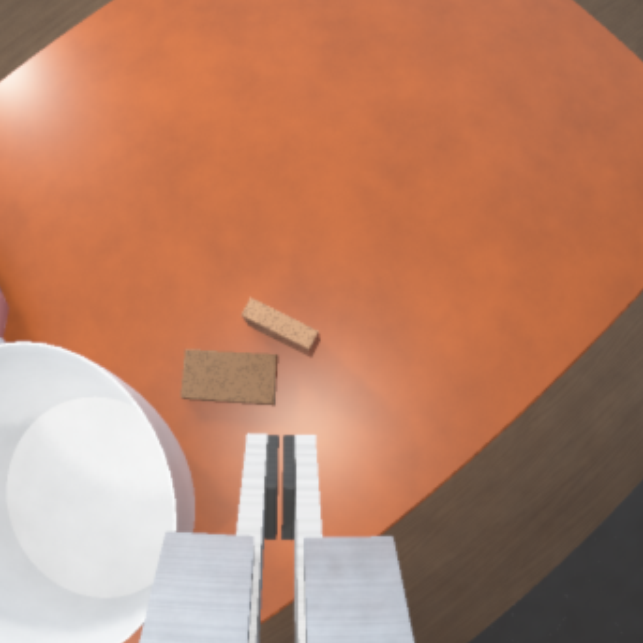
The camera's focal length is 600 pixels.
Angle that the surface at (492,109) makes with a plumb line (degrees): 90
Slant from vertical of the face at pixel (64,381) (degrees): 13
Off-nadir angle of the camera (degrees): 13
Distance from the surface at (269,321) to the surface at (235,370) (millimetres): 48
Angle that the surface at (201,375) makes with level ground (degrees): 0
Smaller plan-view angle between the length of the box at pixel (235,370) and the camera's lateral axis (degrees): 3
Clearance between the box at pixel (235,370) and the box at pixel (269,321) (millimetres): 10
